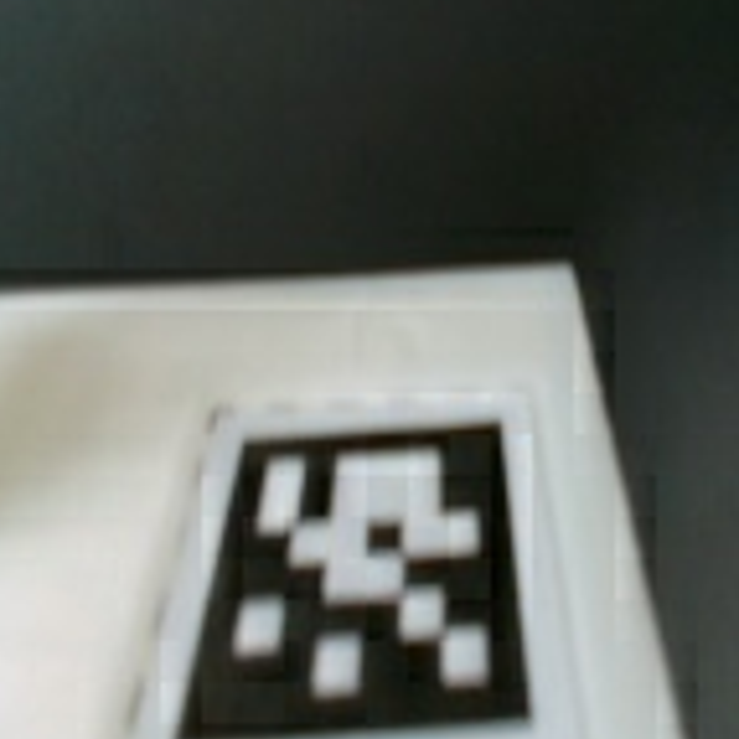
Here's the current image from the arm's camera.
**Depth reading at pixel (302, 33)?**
0.107 meters.

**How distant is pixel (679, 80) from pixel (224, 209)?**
0.061 meters.

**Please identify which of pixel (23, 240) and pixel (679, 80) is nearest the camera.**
Pixel (679, 80).

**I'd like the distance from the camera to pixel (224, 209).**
0.114 meters.

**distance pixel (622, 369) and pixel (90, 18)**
0.075 meters.

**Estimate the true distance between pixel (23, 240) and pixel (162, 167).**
0.022 meters.

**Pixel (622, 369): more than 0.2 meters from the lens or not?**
No.

